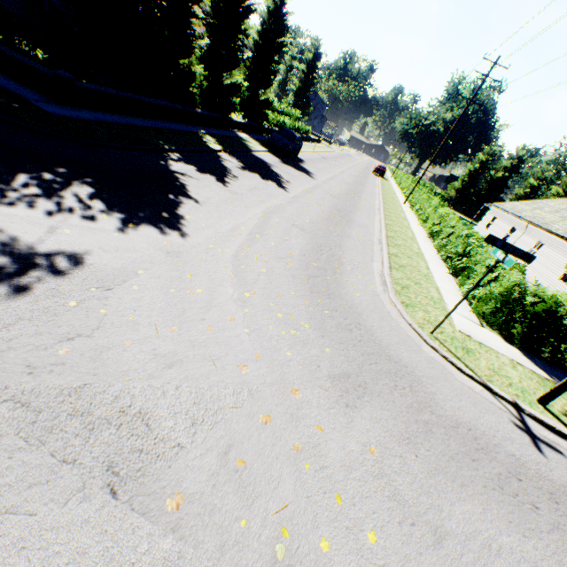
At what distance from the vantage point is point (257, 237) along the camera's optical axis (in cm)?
737

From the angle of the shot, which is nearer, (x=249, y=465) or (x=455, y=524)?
(x=249, y=465)

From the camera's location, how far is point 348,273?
795 centimetres

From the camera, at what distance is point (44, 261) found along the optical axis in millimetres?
3896

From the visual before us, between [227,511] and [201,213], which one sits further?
[201,213]

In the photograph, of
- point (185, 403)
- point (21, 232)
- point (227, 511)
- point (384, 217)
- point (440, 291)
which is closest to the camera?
point (227, 511)

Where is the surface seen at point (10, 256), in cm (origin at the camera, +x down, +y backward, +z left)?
(-36, -373, 360)

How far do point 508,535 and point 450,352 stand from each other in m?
3.51

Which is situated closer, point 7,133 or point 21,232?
point 21,232

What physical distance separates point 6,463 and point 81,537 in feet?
2.68

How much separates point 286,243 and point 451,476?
19.5 ft

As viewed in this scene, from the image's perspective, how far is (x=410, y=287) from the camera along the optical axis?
8789mm

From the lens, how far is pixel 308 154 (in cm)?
2989

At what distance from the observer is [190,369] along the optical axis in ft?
11.3

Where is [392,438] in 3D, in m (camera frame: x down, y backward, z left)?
(2.10, -3.84, -1.48)

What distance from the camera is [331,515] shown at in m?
2.78

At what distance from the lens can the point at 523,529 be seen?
3.52 meters

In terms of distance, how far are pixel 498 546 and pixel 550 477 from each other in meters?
2.24

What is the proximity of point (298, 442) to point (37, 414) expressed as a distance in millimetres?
2538

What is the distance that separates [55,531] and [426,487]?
146 inches

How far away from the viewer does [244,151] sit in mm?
16234

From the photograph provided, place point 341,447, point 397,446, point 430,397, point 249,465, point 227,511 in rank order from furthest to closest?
point 430,397, point 397,446, point 341,447, point 249,465, point 227,511

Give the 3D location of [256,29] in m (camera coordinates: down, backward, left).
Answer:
(-19.18, -21.42, 2.04)
